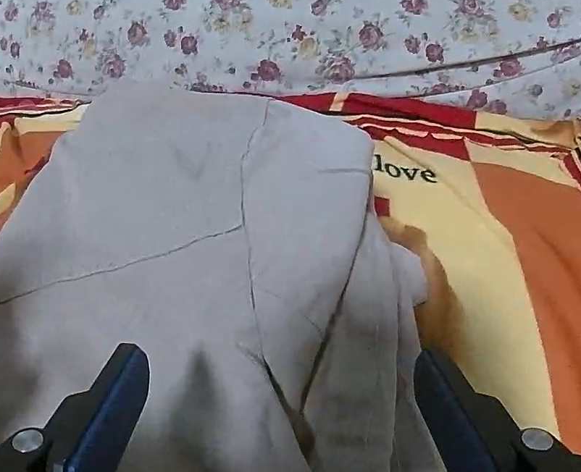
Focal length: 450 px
Say the depth of the grey garment at pixel (161,258).
177 mm
Check: the surface at (232,363) nearer than 200 mm to camera? Reply YES or NO.
YES
How much larger is the depth of the surface at (540,179) than that of the surface at (521,402)?
156 mm
What distance is the surface at (326,422) from the camera at?
135 mm
How far off is the surface at (274,202) from whoever took this picture?
186 mm
I want to know how far the grey garment at pixel (161,258) is from the surface at (274,202).
52 mm
